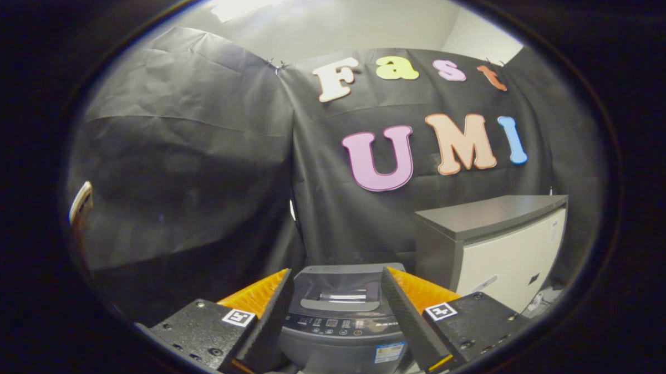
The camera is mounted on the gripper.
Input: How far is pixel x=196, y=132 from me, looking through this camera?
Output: 0.337 meters.
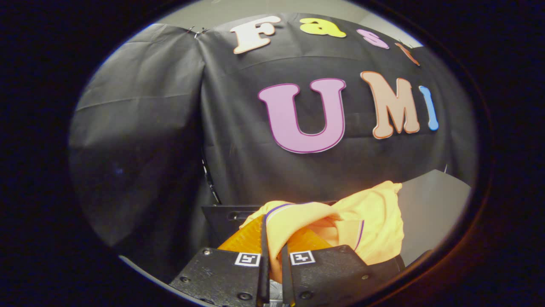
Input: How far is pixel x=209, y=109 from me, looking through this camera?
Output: 0.435 meters.
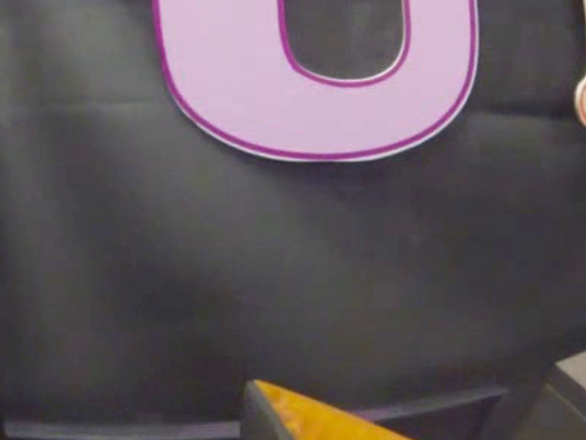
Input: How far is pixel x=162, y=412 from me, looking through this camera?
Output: 0.416 meters.
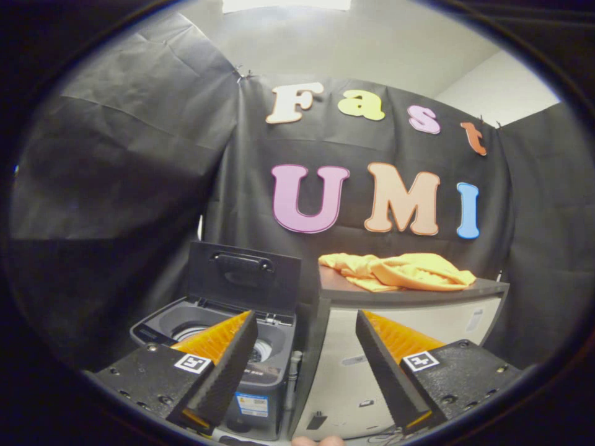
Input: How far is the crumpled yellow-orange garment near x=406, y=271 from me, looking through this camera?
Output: 0.237 meters.
